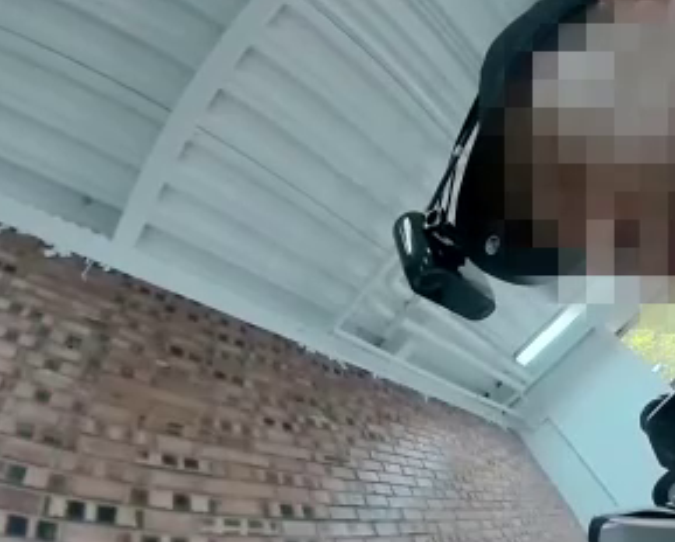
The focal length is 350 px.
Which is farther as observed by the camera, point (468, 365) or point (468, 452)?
point (468, 365)

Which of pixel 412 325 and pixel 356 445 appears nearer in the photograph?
pixel 356 445

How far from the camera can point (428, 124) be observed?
5.928 ft

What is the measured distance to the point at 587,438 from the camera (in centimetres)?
243.2

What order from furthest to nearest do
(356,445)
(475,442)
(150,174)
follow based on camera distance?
(475,442) → (150,174) → (356,445)

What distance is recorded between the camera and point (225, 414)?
1116mm

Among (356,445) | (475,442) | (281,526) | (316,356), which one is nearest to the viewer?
(281,526)

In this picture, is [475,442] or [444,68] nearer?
[444,68]

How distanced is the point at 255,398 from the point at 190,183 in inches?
41.34

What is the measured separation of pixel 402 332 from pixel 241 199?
4.167ft

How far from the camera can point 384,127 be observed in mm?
1785

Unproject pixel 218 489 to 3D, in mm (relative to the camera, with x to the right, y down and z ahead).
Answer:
(-356, 570, 842)

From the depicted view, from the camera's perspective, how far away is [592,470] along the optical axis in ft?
7.362

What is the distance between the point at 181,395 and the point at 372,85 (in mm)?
1538

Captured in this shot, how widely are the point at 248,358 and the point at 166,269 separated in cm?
56.4

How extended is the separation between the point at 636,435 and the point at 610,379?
1.928 feet

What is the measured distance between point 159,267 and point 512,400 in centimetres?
317.2

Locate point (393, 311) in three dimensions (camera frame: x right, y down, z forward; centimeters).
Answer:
(34.9, 25.0, 222.2)

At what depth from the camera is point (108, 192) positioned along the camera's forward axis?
5.430 feet

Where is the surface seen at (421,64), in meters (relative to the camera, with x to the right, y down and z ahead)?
(0.354, -1.006, 1.666)

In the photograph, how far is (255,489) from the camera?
2.984 feet

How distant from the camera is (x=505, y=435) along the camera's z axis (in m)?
2.710

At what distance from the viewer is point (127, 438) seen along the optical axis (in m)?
0.832
